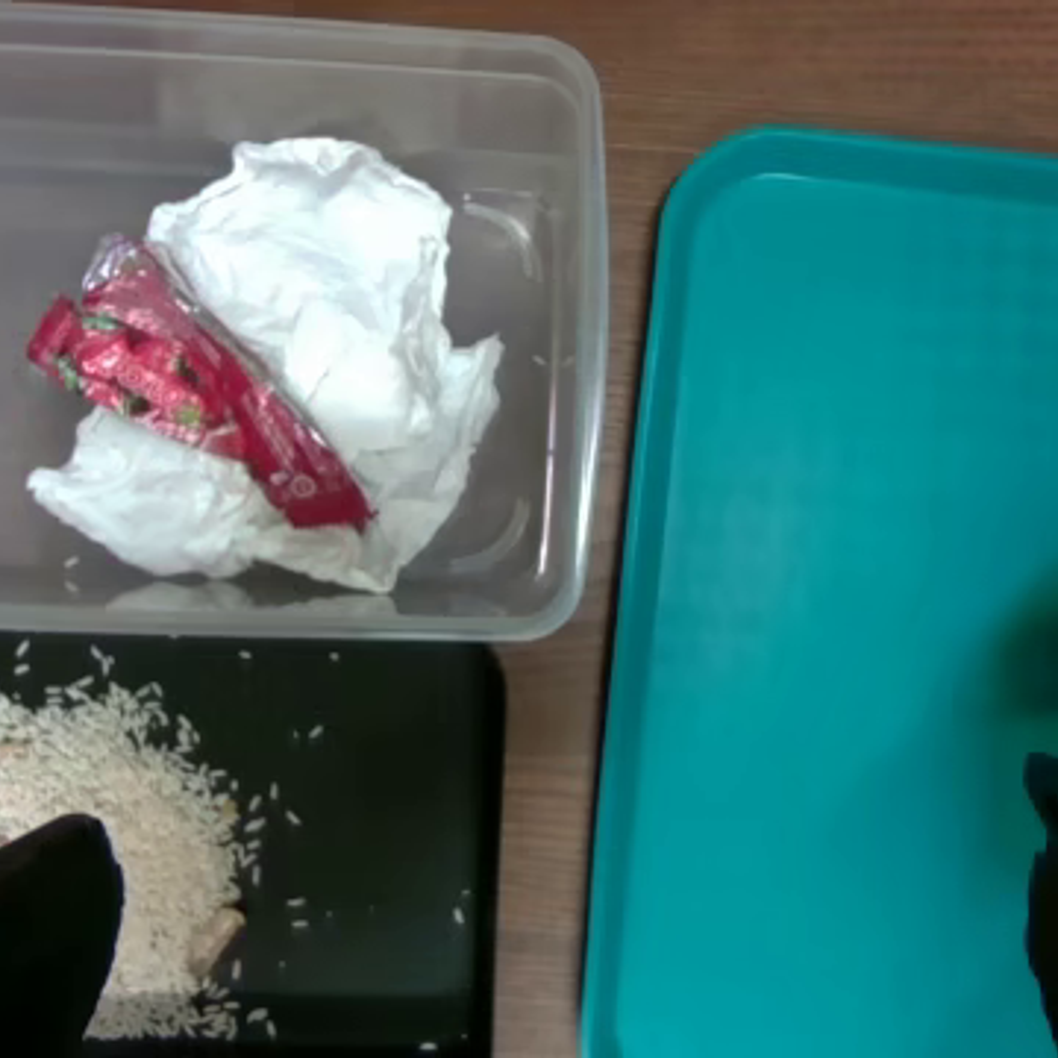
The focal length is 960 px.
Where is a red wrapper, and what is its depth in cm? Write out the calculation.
Pixel: (127, 348)
Endpoints: (83, 300), (358, 525)
Apparent size = √((358 − 83)² + (525 − 300)²) = 355 px
True size ≈ 12.6 cm
Depth = focal length × true size / apparent size = 960 × 12.6 / 355 = 34.1 cm
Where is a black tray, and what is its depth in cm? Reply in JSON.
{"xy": [371, 985], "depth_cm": 38.2}
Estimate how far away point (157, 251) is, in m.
0.350
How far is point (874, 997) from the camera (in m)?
0.391
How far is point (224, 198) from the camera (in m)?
0.360
